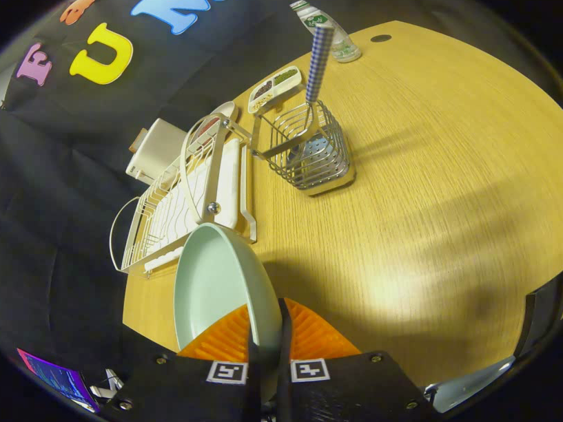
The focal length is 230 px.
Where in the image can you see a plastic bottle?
[343, 46]

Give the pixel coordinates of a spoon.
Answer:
(318, 67)

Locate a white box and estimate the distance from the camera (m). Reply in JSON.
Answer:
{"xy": [155, 150], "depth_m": 0.545}

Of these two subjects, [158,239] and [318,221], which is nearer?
[318,221]

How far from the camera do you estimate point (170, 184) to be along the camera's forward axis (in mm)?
604

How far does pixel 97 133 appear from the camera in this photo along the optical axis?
0.713m

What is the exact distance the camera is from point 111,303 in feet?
2.300

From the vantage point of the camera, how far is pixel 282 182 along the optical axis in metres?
0.306

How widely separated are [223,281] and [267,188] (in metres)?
0.171

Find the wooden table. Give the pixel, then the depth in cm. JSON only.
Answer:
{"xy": [444, 184], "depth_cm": 16.6}

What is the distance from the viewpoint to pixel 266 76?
650 mm

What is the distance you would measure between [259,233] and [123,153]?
98.4 centimetres

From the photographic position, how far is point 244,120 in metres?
0.496

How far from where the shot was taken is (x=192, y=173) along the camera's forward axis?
1.727 ft

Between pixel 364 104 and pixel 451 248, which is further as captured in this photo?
pixel 364 104

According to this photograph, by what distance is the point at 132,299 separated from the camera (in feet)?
1.751

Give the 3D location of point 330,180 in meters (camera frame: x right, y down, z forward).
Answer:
(0.050, -0.036, 0.226)

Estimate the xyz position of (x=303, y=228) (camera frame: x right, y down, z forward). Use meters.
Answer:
(0.025, 0.022, 0.249)

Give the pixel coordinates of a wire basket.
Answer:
(310, 150)

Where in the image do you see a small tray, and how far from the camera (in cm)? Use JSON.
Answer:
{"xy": [274, 87], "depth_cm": 43.4}

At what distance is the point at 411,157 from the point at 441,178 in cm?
4.2

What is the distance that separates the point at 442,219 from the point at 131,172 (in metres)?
0.728

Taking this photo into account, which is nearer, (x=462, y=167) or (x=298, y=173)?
(x=462, y=167)
